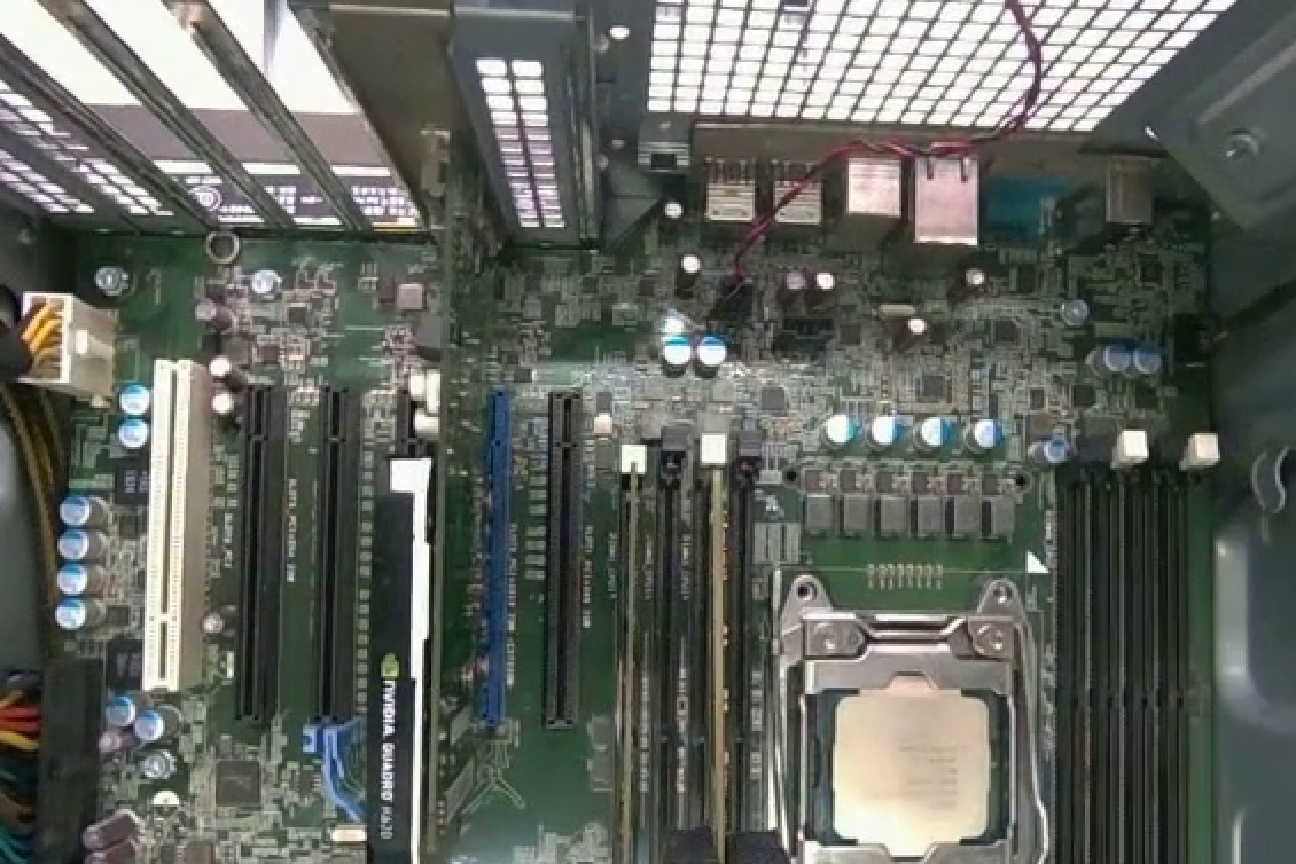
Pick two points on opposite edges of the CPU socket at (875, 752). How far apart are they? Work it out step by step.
Physical span ≈ 7.3 cm
Endpoints: (778, 749), (1034, 758)
Span in the image = √((1034 - 778)² + (758 - 749)²) = 256 px
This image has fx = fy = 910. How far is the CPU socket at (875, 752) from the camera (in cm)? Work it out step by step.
Depth = focal length × physical span / span in the image = 910 × 7.3 / 256 = 25.9 cm
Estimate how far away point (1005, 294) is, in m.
0.262
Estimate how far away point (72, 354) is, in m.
0.226
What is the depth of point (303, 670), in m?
0.246
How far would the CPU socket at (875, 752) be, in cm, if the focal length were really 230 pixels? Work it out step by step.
Depth = focal length × physical span / span in the image = 230 × 7.3 / 256 = 6.6 cm
